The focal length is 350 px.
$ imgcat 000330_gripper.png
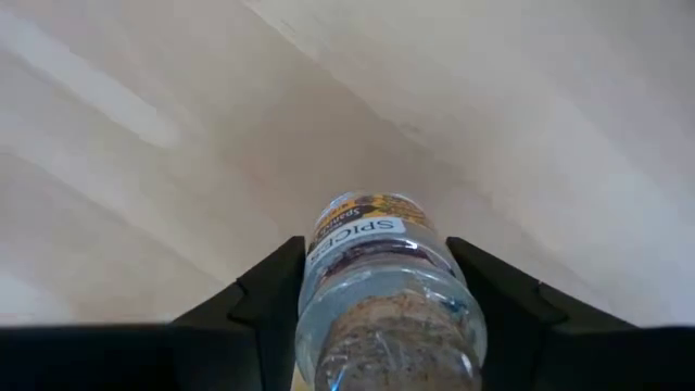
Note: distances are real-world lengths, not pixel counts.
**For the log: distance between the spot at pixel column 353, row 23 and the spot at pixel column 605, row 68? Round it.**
4 inches

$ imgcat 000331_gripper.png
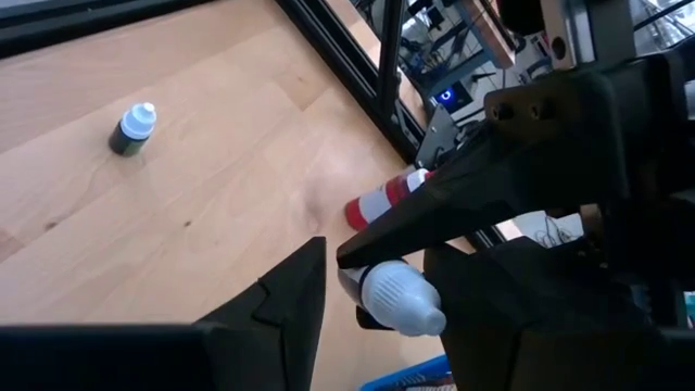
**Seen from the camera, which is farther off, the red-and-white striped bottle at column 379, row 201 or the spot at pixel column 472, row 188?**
the red-and-white striped bottle at column 379, row 201

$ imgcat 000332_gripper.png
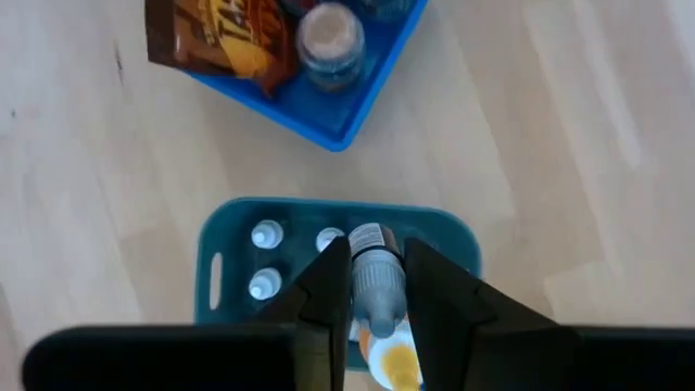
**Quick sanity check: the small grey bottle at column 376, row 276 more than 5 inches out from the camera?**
no

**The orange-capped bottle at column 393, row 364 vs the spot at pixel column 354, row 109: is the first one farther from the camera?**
no

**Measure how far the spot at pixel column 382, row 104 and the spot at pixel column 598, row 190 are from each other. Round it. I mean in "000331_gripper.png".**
16 inches

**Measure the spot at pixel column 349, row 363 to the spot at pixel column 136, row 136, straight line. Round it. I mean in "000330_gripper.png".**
5 inches

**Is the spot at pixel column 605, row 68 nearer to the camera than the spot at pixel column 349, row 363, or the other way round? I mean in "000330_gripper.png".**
the spot at pixel column 349, row 363

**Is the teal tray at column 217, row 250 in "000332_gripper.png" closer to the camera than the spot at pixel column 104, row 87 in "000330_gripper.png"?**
no

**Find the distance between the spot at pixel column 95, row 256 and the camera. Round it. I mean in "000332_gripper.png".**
10 inches

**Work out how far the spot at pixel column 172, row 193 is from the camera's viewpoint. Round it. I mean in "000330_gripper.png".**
5 inches

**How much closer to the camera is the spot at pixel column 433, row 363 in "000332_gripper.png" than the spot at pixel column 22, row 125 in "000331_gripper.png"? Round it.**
5 inches

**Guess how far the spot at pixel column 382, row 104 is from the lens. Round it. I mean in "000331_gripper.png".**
19 inches

